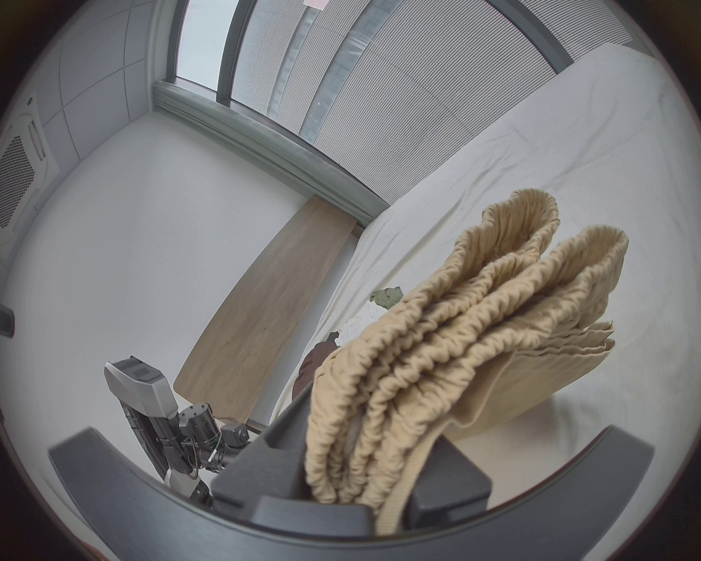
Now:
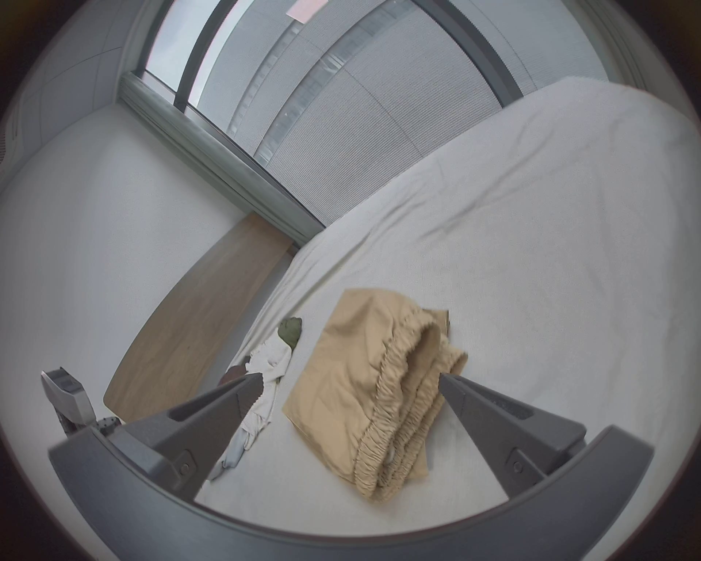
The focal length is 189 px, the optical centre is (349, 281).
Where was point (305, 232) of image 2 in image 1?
[369, 211]
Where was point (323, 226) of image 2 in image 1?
[387, 203]
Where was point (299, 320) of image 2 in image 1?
[398, 289]
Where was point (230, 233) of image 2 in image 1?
[296, 217]
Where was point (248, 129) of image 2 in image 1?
[300, 114]
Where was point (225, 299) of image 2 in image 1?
[298, 280]
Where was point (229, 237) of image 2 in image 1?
[295, 221]
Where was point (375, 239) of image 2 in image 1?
[471, 203]
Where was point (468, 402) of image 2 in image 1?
on the gripper
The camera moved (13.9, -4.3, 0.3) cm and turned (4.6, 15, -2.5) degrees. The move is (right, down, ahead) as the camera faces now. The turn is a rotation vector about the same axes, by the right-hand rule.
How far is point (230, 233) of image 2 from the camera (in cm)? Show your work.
In image 1: (296, 217)
Lens distortion: too large to triangulate
Estimated depth ≈ 110.4 cm
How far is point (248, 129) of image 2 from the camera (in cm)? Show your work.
In image 1: (300, 114)
Lens distortion: too large to triangulate
Estimated depth ≈ 96.4 cm
